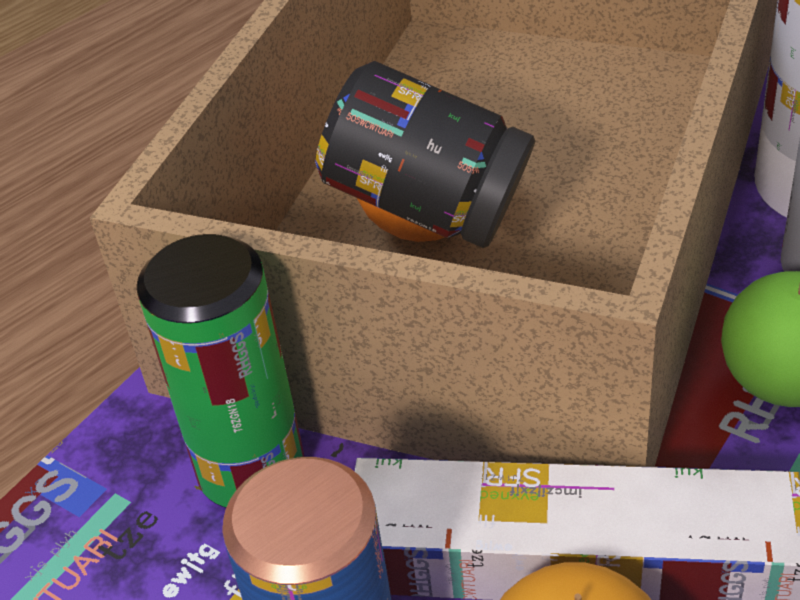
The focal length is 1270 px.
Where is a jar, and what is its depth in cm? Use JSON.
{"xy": [422, 154], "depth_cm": 60.2}
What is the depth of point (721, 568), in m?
0.521
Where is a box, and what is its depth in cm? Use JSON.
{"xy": [586, 520], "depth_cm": 53.8}
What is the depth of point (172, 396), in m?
0.559
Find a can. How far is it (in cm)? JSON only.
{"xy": [220, 359], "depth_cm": 52.8}
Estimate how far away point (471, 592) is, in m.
0.554
